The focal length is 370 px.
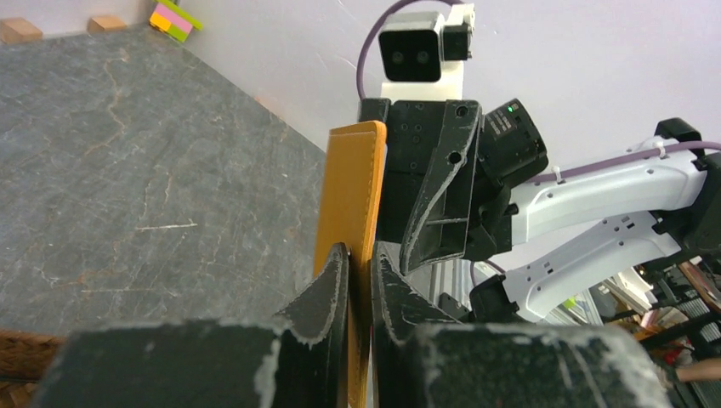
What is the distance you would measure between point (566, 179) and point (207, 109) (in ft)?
1.823

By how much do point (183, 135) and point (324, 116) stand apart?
11.63 inches

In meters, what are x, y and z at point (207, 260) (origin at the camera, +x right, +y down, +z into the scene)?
(-0.190, 0.066, 0.436)

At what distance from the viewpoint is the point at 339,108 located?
2.455ft

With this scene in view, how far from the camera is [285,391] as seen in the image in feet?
0.139

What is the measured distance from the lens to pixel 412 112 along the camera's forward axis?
253 mm

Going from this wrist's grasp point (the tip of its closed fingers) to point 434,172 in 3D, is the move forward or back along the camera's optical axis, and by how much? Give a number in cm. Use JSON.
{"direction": "forward", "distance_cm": 6.6}

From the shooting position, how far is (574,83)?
64.0 centimetres

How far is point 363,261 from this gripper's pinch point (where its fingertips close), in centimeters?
2.8

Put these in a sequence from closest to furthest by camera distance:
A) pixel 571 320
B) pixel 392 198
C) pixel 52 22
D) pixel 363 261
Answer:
pixel 363 261
pixel 392 198
pixel 52 22
pixel 571 320

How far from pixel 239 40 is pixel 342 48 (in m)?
0.210

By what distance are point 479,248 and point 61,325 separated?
0.378 metres

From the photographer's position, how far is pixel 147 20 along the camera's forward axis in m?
0.683

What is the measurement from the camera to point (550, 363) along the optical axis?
31mm

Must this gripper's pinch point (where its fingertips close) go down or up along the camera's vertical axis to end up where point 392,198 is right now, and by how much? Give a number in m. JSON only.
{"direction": "up", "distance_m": 0.023}

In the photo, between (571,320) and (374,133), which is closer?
(374,133)

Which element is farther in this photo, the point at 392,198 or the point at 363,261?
the point at 392,198

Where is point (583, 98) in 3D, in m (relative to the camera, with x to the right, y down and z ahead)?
(0.387, -0.190, 0.649)

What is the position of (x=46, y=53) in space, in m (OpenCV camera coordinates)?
(-0.434, -0.205, 0.494)

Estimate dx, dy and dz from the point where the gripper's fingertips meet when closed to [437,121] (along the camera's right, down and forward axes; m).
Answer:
(0.050, -0.075, 0.098)

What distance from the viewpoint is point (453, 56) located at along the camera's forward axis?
0.250 metres

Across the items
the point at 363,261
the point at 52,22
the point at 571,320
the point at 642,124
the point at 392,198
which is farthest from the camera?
the point at 571,320

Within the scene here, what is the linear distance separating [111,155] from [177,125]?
0.120 meters

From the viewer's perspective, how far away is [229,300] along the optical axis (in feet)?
1.379

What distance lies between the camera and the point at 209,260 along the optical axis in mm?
438

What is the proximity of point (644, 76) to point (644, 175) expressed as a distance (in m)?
0.383

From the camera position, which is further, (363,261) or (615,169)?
(615,169)
